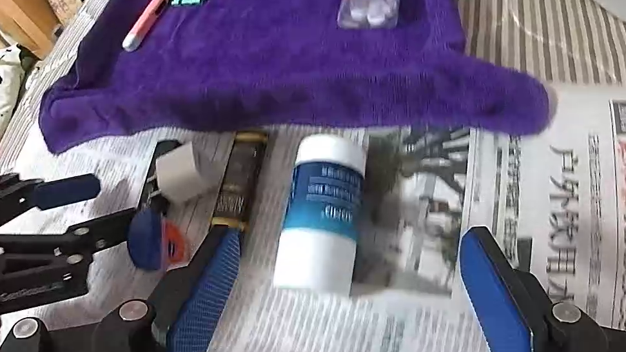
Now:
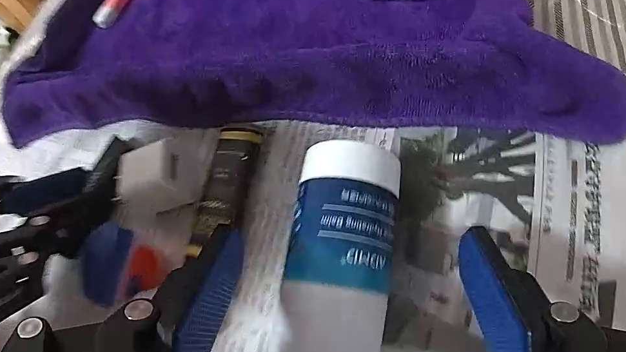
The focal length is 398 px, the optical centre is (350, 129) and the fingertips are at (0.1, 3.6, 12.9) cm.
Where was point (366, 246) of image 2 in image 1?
[338, 205]
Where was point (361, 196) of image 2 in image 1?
[336, 171]
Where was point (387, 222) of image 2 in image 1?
[355, 190]
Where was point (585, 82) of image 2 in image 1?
[506, 90]
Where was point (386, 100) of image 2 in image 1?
[359, 109]
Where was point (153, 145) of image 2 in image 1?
[182, 147]
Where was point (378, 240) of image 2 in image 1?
[347, 201]
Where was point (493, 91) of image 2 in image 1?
[436, 100]
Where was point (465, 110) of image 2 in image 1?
[416, 114]
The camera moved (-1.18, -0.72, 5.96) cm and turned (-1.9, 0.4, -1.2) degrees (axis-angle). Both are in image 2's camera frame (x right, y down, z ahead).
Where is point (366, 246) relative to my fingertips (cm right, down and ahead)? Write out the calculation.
Match in image 1: (338, 205)
Lens distortion: small
Corrected for the turn = (338, 205) rotated by (1.9, -0.4, 1.2) degrees = (334, 191)
Disparity in y = 191 - 246 = -55 px
Pixels from centre = 191 - 129 = 62 px
Depth = (focal length * move down - pixels from centre * move ahead) / disparity = (398 * (-0.72) - 62 * 5.96) / (-55) = (-286.56 - 369.52) / (-55) = -656.08 / (-55) = 11.9 cm
Right of the camera = (x - centre x) * depth / focal length = (366 - 350) * 11.9 / 398 = 0.5 cm
Down from the camera = (y - centre y) * depth / focal length = (246 - 129) * 11.9 / 398 = 3.5 cm
Offset = (right, down, depth) - fingertips = (0.5, 3.5, 11.9) - (0.1, 3.6, 12.9) = (0.4, -0.1, -1.0) cm
Would closing now pinch that exact spot? yes
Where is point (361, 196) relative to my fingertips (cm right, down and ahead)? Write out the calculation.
Match in image 1: (336, 171)
Lens distortion: small
Corrected for the turn = (336, 171) rotated by (1.9, -0.4, 1.2) degrees = (333, 157)
Disparity in y = 157 - 196 = -39 px
Pixels from centre = 157 - 129 = 28 px
Depth = (focal length * move down - pixels from centre * move ahead) / disparity = (398 * (-0.72) - 28 * 5.96) / (-39) = (-286.56 - 166.88) / (-39) = -453.44 / (-39) = 11.6 cm
Right of the camera = (x - centre x) * depth / focal length = (361 - 350) * 11.6 / 398 = 0.3 cm
Down from the camera = (y - centre y) * depth / focal length = (196 - 129) * 11.6 / 398 = 2.0 cm
Offset = (right, down, depth) - fingertips = (0.3, 2.0, 11.6) - (0.1, 3.6, 12.9) = (0.2, -1.6, -1.3) cm
Would closing now pinch that exact spot? no
